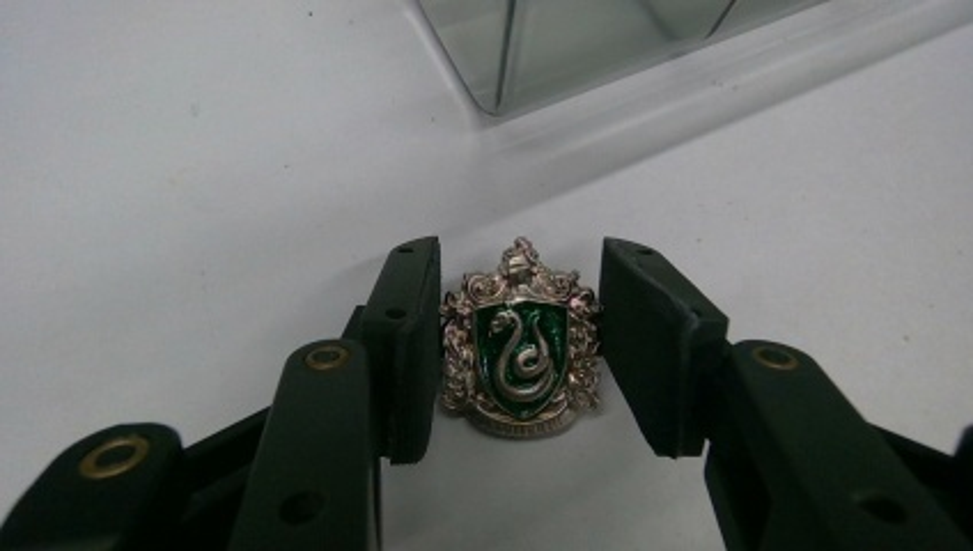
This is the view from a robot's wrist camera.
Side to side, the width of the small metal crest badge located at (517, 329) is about 0.029 metres.
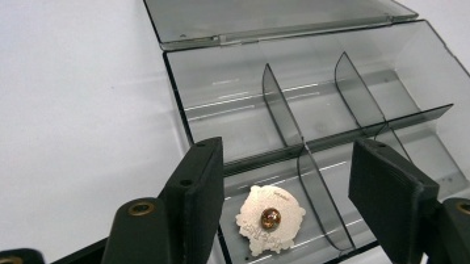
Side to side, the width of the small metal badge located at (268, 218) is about 0.032 metres.
